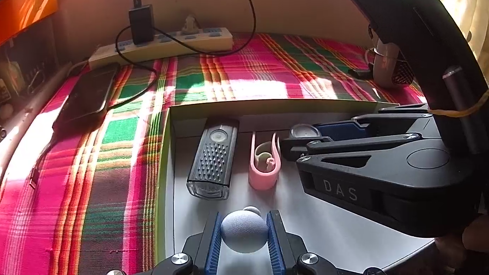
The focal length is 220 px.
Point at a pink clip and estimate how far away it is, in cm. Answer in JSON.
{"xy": [265, 156], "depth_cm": 16.0}
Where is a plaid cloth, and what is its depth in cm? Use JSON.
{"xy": [87, 222], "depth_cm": 12.7}
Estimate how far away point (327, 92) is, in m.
0.264
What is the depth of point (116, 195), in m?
0.146
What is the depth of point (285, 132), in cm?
19.6
